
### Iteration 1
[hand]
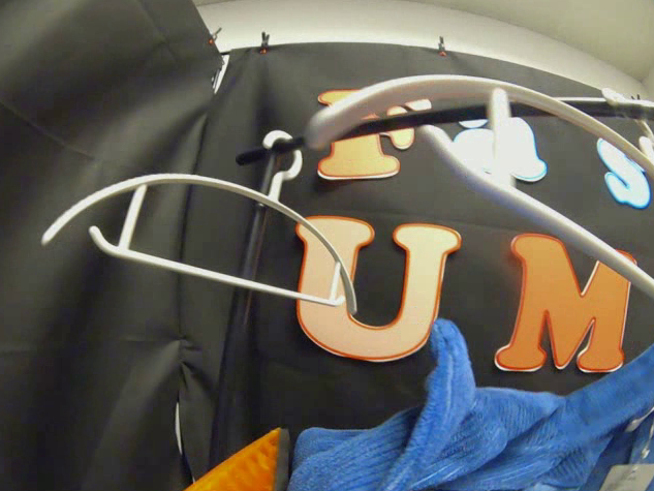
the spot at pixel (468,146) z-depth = 26.6 inches

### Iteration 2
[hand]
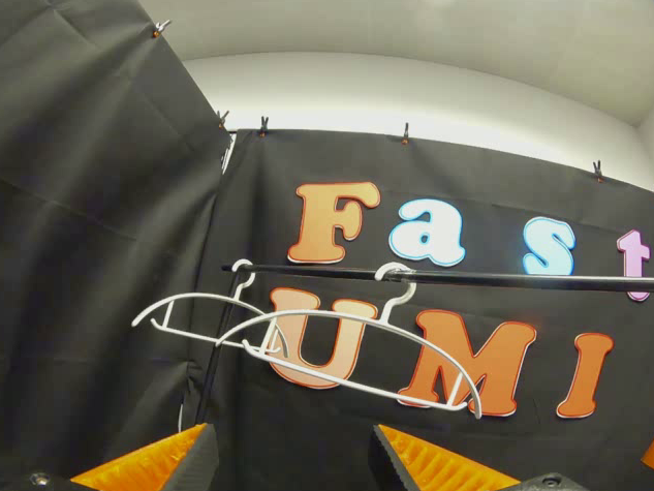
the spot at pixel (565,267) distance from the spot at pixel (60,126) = 53.9 inches
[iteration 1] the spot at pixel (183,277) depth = 28.4 inches
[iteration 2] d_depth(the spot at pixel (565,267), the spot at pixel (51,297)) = 12.7 inches
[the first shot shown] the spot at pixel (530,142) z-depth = 25.6 inches
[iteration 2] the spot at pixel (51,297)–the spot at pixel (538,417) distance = 50.7 inches
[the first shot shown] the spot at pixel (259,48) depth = 36.6 inches
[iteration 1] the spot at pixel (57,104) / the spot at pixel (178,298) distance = 22.0 inches
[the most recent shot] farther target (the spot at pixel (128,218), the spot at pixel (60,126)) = the spot at pixel (128,218)
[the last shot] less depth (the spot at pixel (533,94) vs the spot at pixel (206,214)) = the spot at pixel (206,214)
